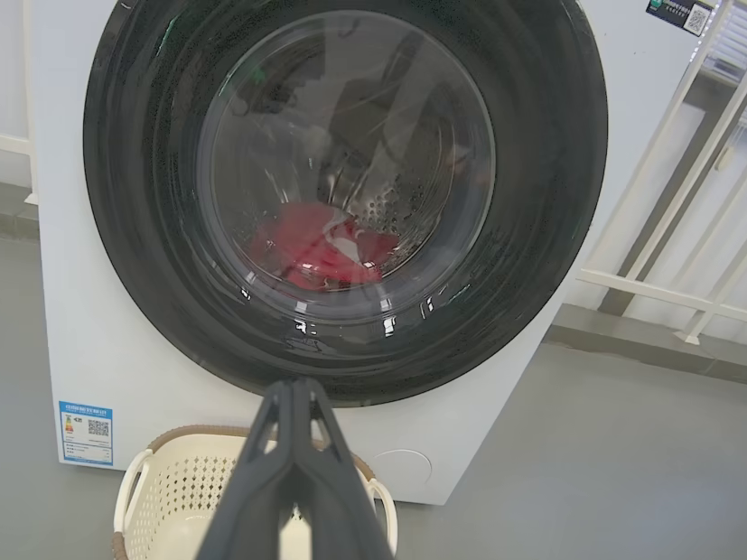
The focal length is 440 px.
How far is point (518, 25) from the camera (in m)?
0.330
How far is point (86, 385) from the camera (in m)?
0.516
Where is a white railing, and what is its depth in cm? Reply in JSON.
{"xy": [711, 303], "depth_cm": 127.2}
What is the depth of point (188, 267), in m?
0.433
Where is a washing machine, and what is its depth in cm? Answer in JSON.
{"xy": [338, 165], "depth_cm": 45.6}
